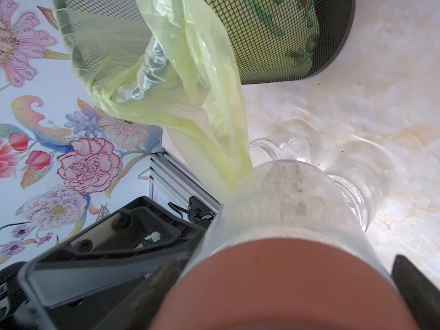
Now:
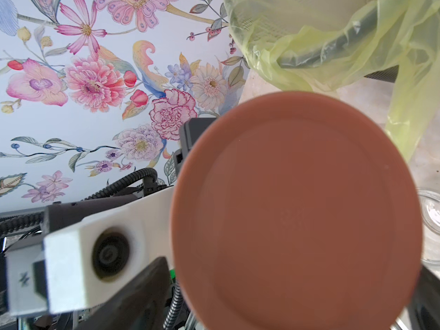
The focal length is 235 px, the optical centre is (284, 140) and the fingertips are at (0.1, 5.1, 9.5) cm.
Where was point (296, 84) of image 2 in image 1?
[152, 115]
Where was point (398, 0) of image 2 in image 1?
[172, 25]
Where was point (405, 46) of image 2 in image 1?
[199, 64]
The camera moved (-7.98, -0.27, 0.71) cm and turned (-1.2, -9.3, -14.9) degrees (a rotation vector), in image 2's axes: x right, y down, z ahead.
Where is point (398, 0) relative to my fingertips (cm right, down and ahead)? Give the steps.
Same point in image 1: (172, 25)
Lens distortion: small
Corrected for the turn = (172, 25) rotated by (1.2, 9.3, 14.9) degrees = (246, 6)
Parallax in x = 246 - 398 = -152 px
Pixels from centre = 246 - 284 = -38 px
Depth = (focal length × move right - pixels from centre × move ahead) / parallax = (235 × (-7.98) - (-38) × 0.71) / (-152) = (-1875.3 - (-26.98)) / (-152) = -1848.32 / (-152) = 12.2 cm
Right of the camera ≈ 6.0 cm
Down from the camera ≈ -6.8 cm
From the fingertips = (right, down, depth) - fingertips = (6.0, -6.8, 12.2) - (0.1, 5.1, 9.5) = (5.9, -11.9, 2.7) cm
If I closed now, would that point be between the fingertips? no
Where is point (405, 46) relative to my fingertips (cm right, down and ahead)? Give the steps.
Same point in image 1: (199, 64)
Lens distortion: small
Corrected for the turn = (199, 64) rotated by (1.2, 9.3, 14.9) degrees = (261, 48)
Parallax in x = 261 - 405 = -144 px
Pixels from centre = 261 - 284 = -23 px
Depth = (focal length × move right - pixels from centre × move ahead) / parallax = (235 × (-7.98) - (-23) × 0.71) / (-144) = (-1875.3 - (-16.33)) / (-144) = -1858.97 / (-144) = 12.9 cm
Right of the camera ≈ 6.7 cm
Down from the camera ≈ -4.8 cm
From the fingertips = (right, down, depth) - fingertips = (6.7, -4.8, 12.9) - (0.1, 5.1, 9.5) = (6.6, -9.9, 3.4) cm
If I closed now, would that point be between the fingertips? no
